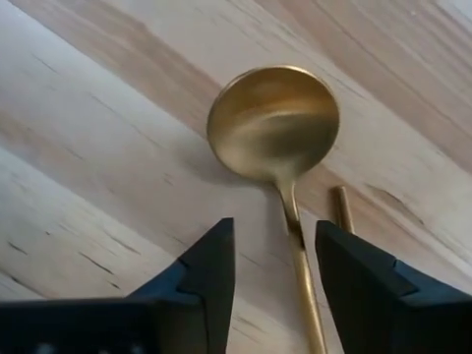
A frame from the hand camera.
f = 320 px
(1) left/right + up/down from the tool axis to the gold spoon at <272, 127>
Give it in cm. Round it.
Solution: Lining the jaws up with the gold spoon at <272, 127> requires a translation of 0 cm left and 4 cm up.
